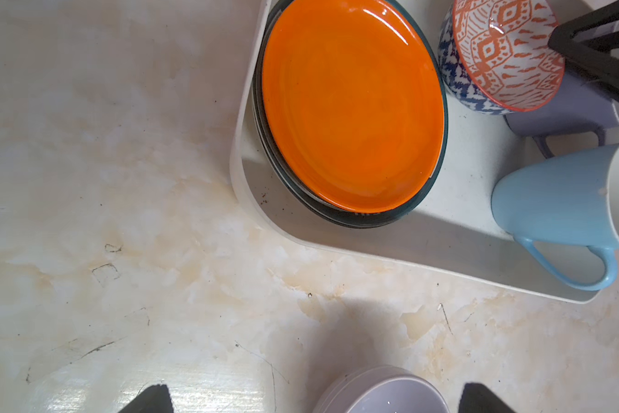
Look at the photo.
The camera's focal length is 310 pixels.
If the gripper moved right, as seen from its wrist camera, would that carry it toward the light-blue mug?

yes

With x growing to the right, is centre_x minus the light-blue mug's x less than zero?

yes

